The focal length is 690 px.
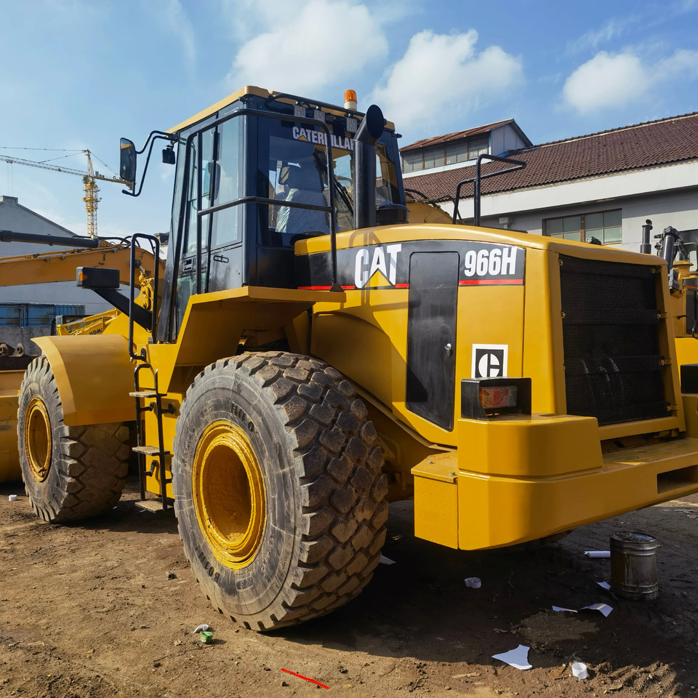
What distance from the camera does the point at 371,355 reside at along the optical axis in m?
3.94

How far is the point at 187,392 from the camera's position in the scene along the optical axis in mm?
4098

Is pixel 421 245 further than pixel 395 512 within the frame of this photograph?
No

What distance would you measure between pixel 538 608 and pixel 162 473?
255 cm

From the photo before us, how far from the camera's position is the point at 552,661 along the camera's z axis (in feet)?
10.7

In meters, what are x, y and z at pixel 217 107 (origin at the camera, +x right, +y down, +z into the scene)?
(-0.91, -1.67, 4.80)

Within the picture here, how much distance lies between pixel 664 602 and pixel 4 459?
625 cm

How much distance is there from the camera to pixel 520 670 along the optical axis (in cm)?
318

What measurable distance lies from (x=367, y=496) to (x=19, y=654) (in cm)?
183

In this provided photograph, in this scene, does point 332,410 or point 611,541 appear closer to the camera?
point 332,410

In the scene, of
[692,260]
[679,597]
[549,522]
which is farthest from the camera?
[692,260]

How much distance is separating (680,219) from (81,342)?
21.3 metres

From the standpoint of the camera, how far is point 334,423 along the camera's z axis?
336cm

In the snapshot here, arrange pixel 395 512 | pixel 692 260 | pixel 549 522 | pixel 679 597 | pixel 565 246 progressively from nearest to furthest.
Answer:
pixel 549 522, pixel 565 246, pixel 679 597, pixel 395 512, pixel 692 260

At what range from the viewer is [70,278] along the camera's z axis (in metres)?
7.88

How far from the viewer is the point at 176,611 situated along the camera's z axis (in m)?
3.86

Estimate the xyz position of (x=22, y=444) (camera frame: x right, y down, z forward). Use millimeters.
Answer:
(-2911, 853, 6184)

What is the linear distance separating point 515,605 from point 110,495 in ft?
11.0

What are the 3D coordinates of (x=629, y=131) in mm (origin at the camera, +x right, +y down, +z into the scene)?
(11032, -8543, 27266)

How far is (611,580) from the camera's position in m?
4.21

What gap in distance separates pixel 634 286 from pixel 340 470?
1.98 meters

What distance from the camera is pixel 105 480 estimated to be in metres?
5.57

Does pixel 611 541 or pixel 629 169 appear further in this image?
pixel 629 169
